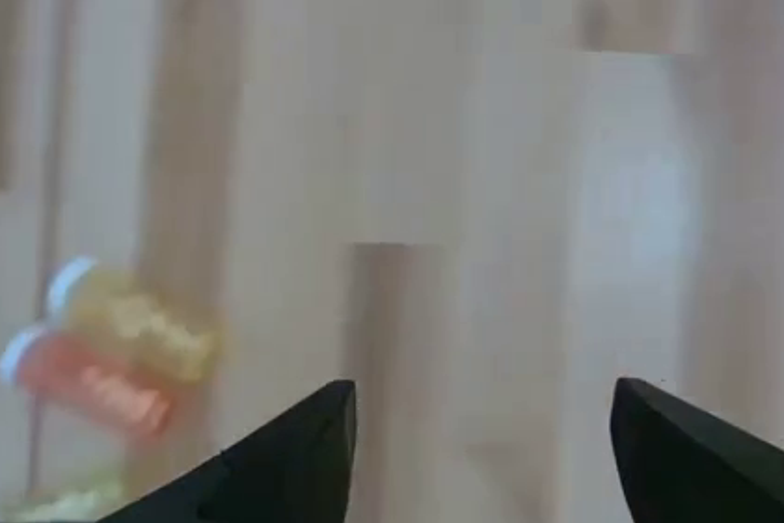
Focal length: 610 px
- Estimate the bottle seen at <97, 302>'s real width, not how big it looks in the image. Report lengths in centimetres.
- About 2.8 centimetres, judging by the image.
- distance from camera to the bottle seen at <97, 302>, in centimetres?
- About 25.1 centimetres from the camera.
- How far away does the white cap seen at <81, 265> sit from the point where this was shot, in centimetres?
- I'd say 25.3 centimetres.
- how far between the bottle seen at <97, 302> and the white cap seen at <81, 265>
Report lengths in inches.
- About 0.7 inches, straight-line.
